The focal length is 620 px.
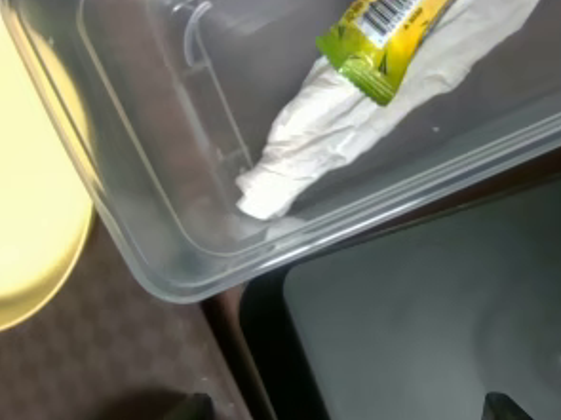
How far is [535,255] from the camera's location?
278 millimetres

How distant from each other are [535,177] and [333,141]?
0.308 feet

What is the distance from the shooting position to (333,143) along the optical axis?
0.910 ft

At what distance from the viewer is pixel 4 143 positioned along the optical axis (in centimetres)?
34.3

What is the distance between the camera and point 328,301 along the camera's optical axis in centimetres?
31.1

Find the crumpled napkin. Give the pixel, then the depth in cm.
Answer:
[310,133], 27.6 cm

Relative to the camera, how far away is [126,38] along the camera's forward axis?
0.871 feet

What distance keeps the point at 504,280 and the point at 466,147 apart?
0.066m

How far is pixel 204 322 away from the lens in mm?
328

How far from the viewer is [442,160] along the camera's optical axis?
28.1 cm

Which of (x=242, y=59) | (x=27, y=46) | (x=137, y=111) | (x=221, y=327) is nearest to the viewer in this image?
(x=27, y=46)

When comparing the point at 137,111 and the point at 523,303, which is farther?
the point at 523,303

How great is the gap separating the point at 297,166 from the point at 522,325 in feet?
0.430

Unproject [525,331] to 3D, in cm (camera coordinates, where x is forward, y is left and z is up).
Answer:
(28.4, -11.8, -5.8)

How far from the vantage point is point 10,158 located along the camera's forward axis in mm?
343

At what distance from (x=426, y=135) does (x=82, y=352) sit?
22.3cm

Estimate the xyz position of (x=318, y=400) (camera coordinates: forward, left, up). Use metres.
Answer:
(0.320, -0.021, -0.099)

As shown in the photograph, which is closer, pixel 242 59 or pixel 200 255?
pixel 200 255
